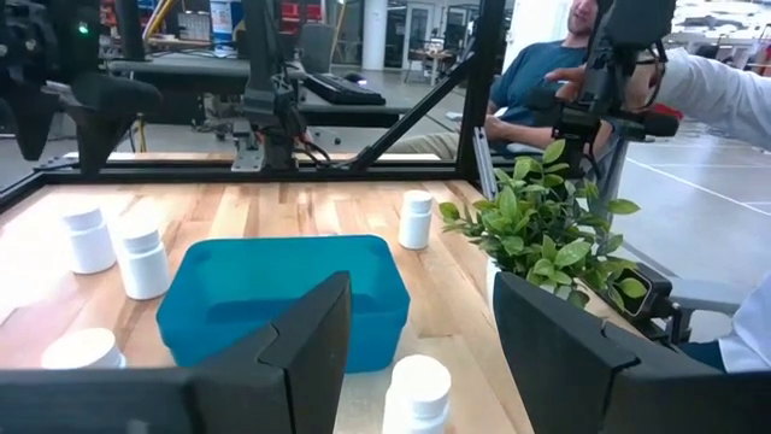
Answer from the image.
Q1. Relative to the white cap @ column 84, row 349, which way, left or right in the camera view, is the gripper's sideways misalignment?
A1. Right

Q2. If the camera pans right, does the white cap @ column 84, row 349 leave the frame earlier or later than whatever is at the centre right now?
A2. Earlier

